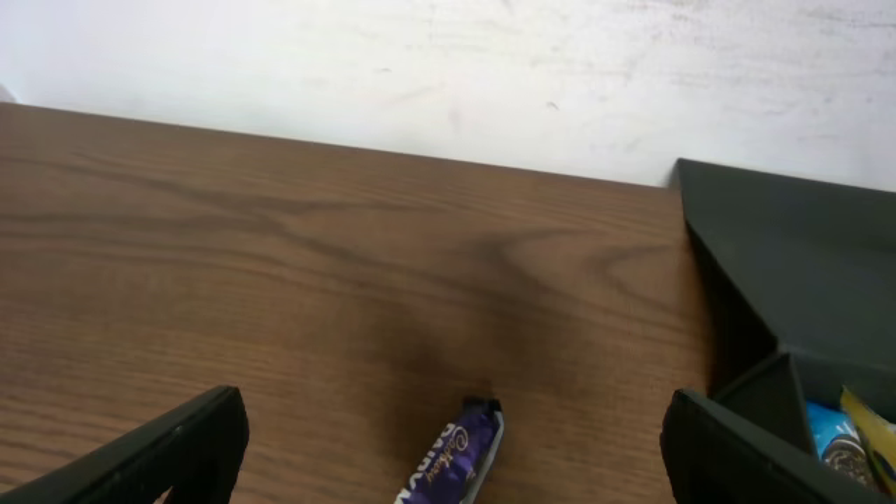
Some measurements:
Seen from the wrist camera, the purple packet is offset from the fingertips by 0.1 inches left.
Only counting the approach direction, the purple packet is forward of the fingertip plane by 3.6 inches.
